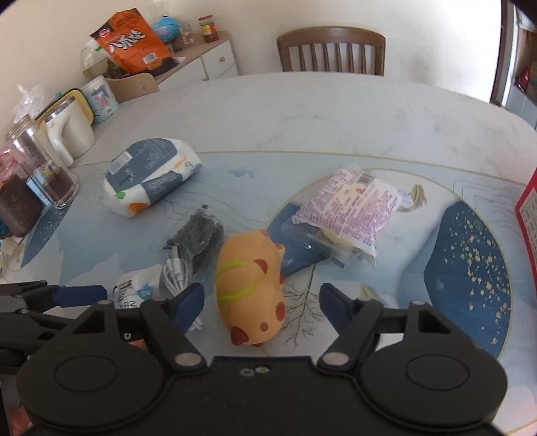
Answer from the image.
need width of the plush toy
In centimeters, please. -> Probably around 4.2 cm.
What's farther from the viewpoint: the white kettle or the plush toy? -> The white kettle, I'd say.
